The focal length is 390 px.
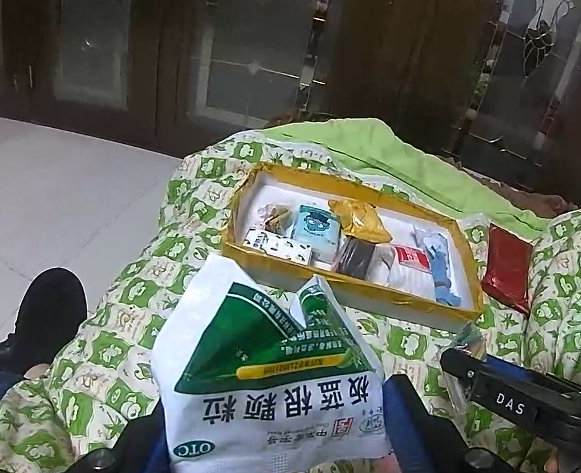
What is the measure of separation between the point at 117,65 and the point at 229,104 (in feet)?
1.771

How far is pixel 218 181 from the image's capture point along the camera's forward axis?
0.540 metres

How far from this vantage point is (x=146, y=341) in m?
0.333

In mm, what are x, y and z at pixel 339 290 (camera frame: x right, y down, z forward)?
(50, 54, 391)

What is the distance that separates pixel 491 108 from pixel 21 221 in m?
1.576

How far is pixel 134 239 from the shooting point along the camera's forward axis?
1114 mm

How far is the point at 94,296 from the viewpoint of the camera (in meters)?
0.913

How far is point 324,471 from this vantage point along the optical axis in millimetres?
263

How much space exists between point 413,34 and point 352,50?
203mm

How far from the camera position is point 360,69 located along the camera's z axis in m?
1.151

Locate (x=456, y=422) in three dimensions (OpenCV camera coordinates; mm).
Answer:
(160, 174, 316)

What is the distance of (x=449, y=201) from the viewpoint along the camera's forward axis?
23.81 inches

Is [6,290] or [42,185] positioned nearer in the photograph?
[6,290]

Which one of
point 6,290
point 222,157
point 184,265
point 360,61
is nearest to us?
point 184,265

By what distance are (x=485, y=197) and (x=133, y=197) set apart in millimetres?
1102

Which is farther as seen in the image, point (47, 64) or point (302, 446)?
point (47, 64)

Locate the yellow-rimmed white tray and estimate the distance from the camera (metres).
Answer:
[267, 261], 0.381 metres

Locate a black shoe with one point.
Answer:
(46,315)

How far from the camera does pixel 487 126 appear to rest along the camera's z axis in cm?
111.3
